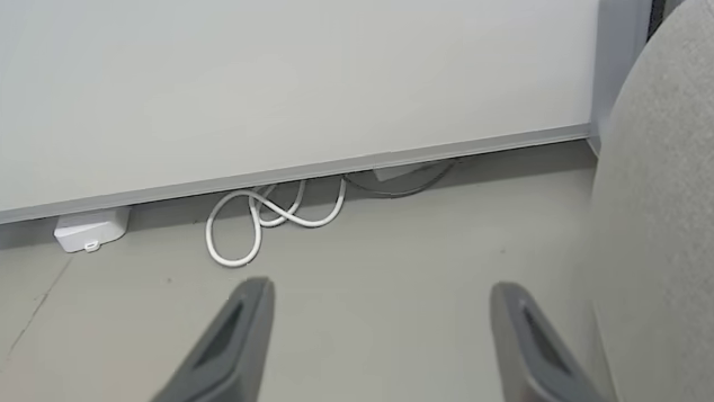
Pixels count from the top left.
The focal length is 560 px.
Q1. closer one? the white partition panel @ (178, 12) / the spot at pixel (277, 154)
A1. The white partition panel @ (178, 12) is nearer the lens.

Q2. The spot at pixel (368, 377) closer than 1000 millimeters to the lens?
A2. Yep.

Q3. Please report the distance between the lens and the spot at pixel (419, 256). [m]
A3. 0.664 meters from the camera.

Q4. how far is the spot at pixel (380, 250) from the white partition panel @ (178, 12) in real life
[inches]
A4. Close to 13.5 inches.

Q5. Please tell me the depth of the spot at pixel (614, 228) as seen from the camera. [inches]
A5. It's roughly 13.4 inches from the lens.

